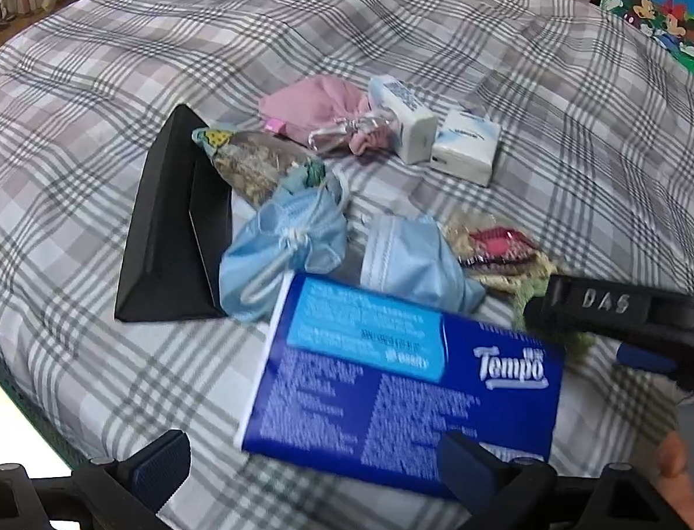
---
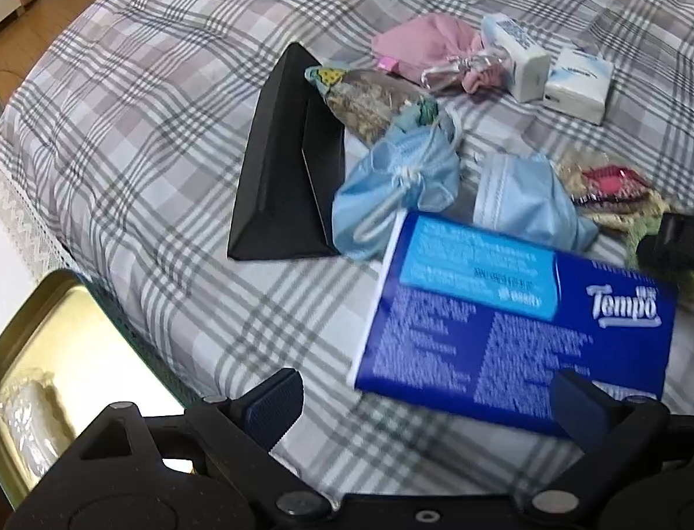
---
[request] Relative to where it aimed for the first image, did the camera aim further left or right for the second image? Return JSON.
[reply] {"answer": "left"}
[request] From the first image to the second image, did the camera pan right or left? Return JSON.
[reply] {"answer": "left"}
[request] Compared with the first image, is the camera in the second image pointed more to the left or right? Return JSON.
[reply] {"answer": "left"}
